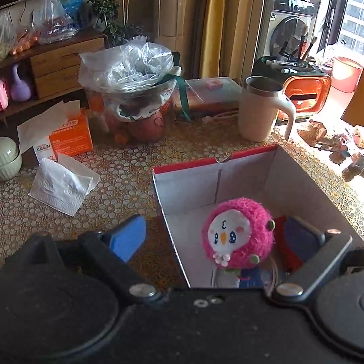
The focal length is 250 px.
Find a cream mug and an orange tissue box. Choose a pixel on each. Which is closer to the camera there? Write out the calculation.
Cream mug: at (260, 109), depth ~ 50.3 cm
Orange tissue box: at (67, 136), depth ~ 42.5 cm
Comparison: 42.5 < 50.3
Closer: orange tissue box
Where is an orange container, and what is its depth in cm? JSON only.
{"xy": [309, 92], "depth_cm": 60.8}
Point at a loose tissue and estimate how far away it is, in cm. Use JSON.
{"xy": [61, 183], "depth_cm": 38.9}
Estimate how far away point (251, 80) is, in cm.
52.9
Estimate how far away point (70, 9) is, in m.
1.230
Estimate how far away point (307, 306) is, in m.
0.054
